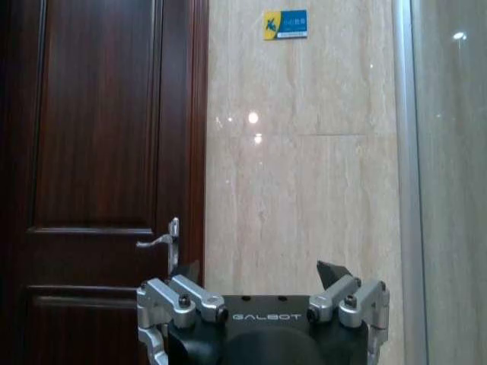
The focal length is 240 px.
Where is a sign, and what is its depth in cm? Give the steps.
Position in the image: (281, 24)
Endpoints: (264, 26), (307, 24)
Apparent size = sqrt((307 - 264)**2 + (26 - 24)**2) = 43 px
True size ~ 11.9 cm
Distance from the camera = focal length * true size / apparent size = 240 * 11.9 / 43 = 66.4 cm
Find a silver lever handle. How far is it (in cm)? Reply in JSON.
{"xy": [170, 239], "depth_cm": 71.8}
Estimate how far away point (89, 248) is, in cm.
77.3
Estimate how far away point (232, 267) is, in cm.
63.8
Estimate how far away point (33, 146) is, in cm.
82.0
